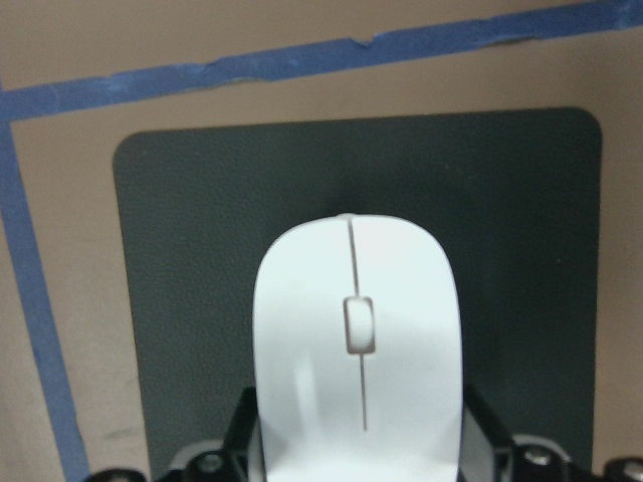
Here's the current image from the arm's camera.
Prompt: What depth would a depth sensor at the camera report for the point at (581,170)?
Response: 16.0 centimeters

Prompt: Need depth of the point at (80,37) from the camera.
Response: 15.3 centimeters

Prompt: depth of the point at (115,287)
Response: 16.3 centimeters

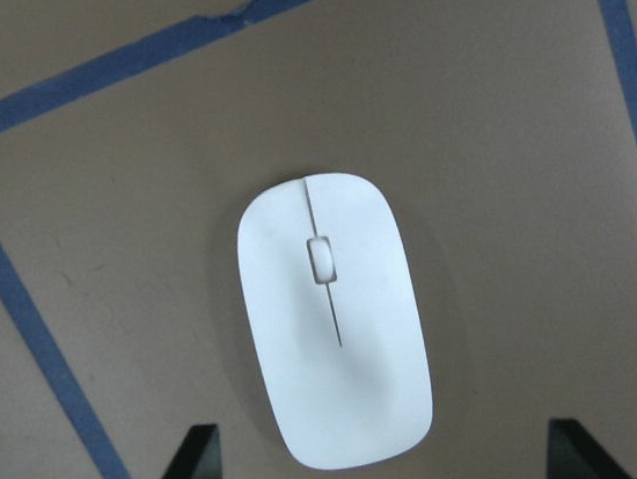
Prompt: What depth would a depth sensor at the camera report for the point at (171,241)?
Response: 20.0 centimeters

Prompt: Need depth of the point at (39,310) from the camera.
Response: 20.4 centimeters

Prompt: depth of the point at (533,465)
Response: 22.4 centimeters

